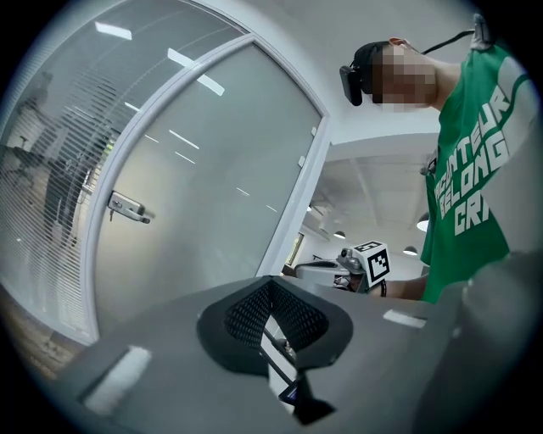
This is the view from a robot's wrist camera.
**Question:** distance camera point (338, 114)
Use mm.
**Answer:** About 1149 mm.

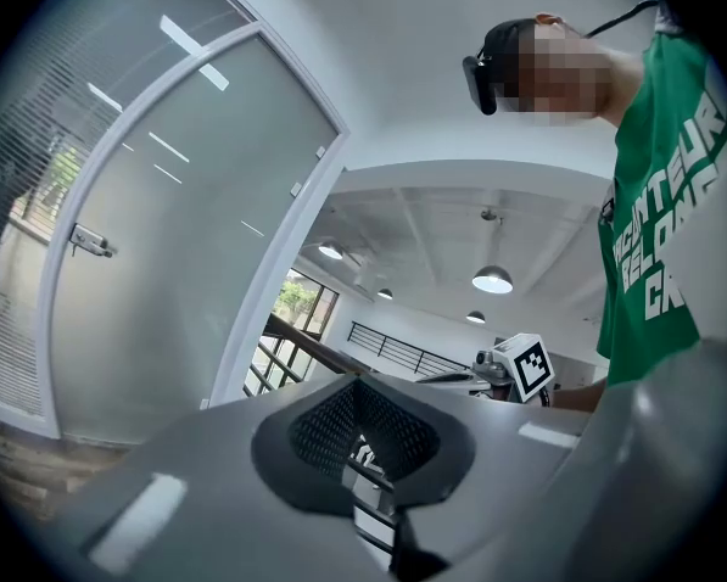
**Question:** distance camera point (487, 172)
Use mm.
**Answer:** About 859 mm.

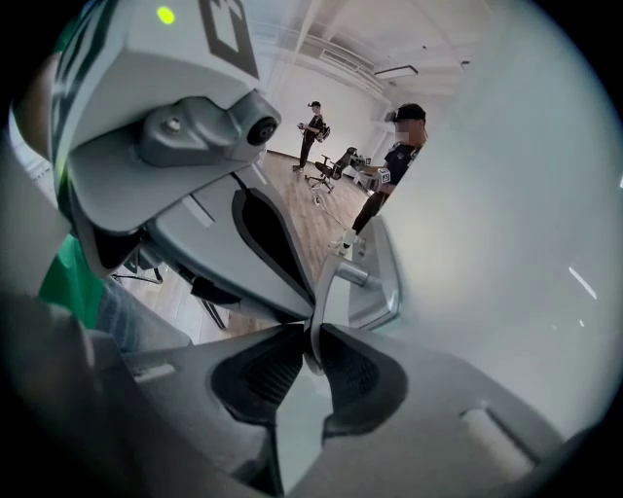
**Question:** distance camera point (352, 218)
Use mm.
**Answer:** About 2736 mm.

